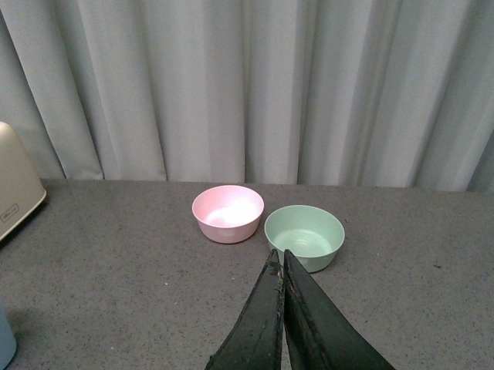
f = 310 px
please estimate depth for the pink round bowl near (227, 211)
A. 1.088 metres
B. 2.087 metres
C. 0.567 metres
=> C.
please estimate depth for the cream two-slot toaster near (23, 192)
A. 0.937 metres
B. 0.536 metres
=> B.
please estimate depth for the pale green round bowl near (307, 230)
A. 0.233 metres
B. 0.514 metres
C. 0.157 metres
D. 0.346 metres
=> B.
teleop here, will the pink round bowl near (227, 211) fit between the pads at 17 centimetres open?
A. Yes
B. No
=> A.
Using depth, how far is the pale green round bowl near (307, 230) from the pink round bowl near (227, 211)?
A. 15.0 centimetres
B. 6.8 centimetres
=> A.
